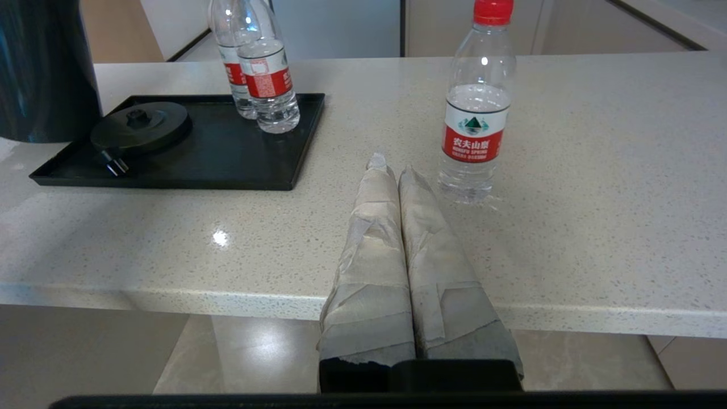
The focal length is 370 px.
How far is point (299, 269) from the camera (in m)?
0.36
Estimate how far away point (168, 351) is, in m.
1.24
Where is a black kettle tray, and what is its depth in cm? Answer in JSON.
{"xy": [230, 157], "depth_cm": 50.4}
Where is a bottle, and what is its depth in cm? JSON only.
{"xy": [483, 64], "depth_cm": 31.9}
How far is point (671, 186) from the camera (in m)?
0.42
